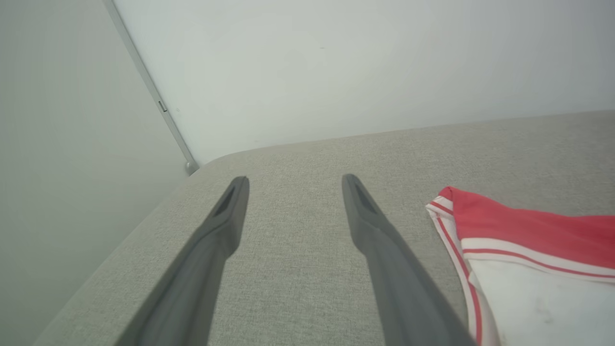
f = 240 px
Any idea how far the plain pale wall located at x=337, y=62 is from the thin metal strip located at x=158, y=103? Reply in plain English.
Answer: The thin metal strip located at x=158, y=103 lies at a distance from the plain pale wall located at x=337, y=62 of about 0.590m.
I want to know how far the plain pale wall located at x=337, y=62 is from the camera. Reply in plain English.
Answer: The camera's distance to the plain pale wall located at x=337, y=62 comes out to 0.607m.
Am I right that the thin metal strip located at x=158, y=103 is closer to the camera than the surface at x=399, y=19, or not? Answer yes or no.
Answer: No.
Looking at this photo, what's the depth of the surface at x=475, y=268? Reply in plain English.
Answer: The range from the camera to the surface at x=475, y=268 is 0.188m.
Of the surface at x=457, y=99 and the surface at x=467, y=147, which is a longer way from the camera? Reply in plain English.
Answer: Between the surface at x=467, y=147 and the surface at x=457, y=99, the one that lies farther from the camera is the surface at x=457, y=99.
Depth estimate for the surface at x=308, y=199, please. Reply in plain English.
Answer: From the viewpoint of this photo, the surface at x=308, y=199 is 0.317m away.
